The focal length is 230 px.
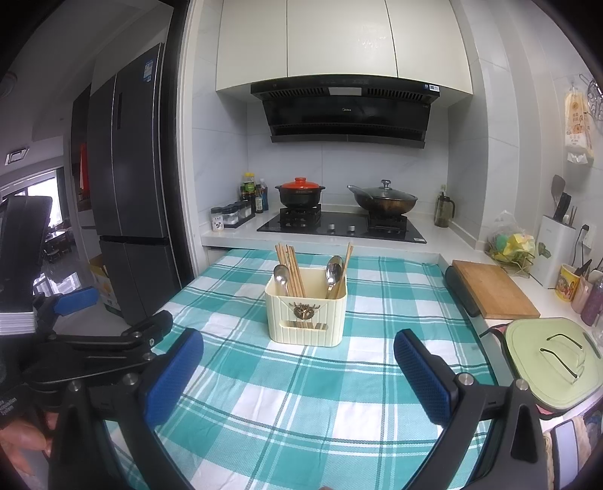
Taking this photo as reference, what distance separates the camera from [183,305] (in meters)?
0.599

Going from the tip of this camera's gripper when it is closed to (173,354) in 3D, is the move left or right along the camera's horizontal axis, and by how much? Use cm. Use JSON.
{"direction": "left", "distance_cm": 5.1}

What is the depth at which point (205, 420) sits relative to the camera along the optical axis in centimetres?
29.6

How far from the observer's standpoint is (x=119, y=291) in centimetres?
133.4

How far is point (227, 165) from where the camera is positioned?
1.147m

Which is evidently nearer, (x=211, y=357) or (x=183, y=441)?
(x=183, y=441)

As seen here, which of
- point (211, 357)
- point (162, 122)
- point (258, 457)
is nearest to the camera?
point (258, 457)

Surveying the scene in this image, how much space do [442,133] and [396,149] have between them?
330 mm

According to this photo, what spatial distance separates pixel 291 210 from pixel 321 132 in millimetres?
484

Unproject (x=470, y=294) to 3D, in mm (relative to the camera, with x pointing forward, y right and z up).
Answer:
(492, 466, -90)

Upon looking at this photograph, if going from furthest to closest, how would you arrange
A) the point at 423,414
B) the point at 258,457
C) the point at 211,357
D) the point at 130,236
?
the point at 130,236 → the point at 211,357 → the point at 423,414 → the point at 258,457

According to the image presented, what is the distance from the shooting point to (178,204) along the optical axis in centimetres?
89.1

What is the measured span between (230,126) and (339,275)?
1.094m

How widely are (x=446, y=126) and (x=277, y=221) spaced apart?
116.9 cm

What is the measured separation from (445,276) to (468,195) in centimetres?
54.1

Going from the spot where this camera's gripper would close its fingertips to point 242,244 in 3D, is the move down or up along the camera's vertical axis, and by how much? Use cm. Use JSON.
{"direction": "up", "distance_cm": 10.7}

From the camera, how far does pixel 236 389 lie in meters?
0.364

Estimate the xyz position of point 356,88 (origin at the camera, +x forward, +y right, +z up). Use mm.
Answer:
(818, 268, 787)

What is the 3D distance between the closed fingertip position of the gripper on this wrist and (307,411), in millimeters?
291

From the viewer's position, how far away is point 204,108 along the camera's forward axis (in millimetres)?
851

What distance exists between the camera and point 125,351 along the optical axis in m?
0.096

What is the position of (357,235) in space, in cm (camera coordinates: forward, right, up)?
(95.5, 25.1, 10.7)

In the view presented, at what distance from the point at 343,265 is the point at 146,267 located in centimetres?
113.3

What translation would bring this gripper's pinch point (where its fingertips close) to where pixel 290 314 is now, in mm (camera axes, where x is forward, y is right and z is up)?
(316, -15, -68)

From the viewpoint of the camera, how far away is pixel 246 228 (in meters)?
1.084

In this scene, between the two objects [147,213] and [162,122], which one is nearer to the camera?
[162,122]

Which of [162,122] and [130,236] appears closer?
[162,122]
